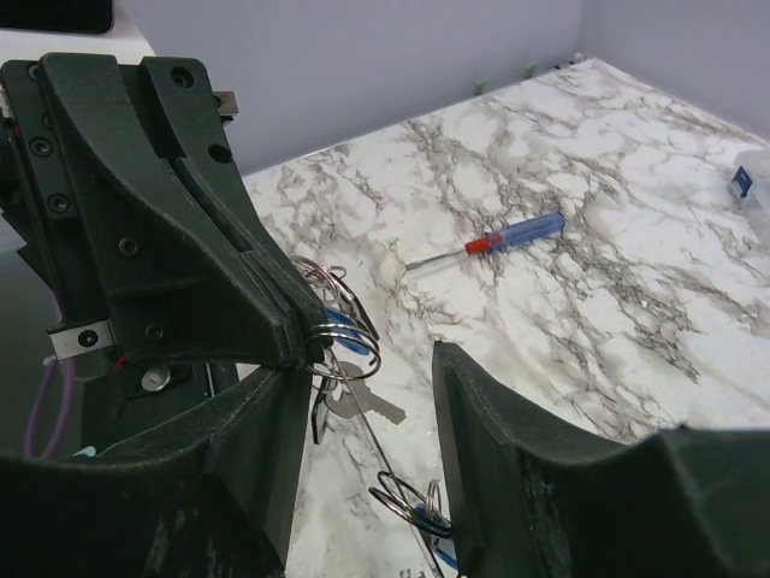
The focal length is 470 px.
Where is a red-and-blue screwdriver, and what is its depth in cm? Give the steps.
Position in the image: (544, 225)
Endpoints: (407, 265), (564, 220)
Size in pixels = √((564 - 407)² + (265 - 220)²) = 163 px
Actual size ≈ 18.7 cm
Distance from the camera = focal length · actual size / size in pixels = 470 · 18.7 / 163 = 53.9 cm
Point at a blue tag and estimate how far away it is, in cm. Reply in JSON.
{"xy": [741, 180], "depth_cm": 51.2}
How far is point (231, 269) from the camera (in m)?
0.12
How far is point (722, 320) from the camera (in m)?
0.44
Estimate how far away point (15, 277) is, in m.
0.62
